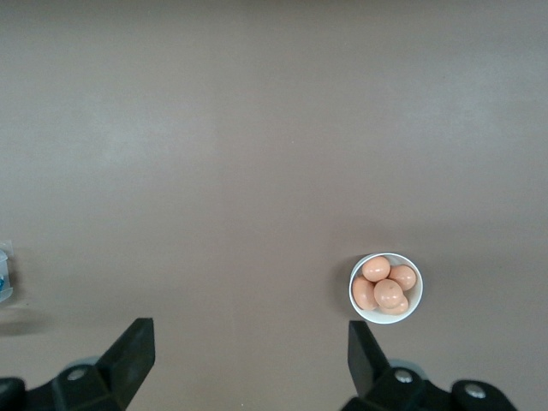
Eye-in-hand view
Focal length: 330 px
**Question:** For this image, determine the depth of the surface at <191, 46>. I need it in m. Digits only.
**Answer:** 0.531

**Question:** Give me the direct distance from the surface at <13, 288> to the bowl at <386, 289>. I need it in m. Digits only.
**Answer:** 0.640

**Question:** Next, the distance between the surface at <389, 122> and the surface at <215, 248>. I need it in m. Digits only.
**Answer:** 0.358

